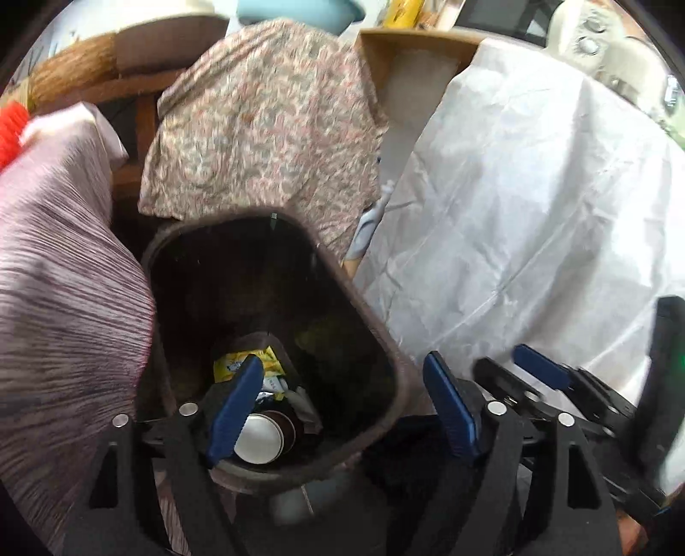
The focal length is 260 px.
point column 299, row 391–point column 531, row 244 distance (centimetres):
43
sensor-to-point column 385, row 275 distance (centimetres):
54
brown bin visible:
Yes.
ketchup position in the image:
Not in view.
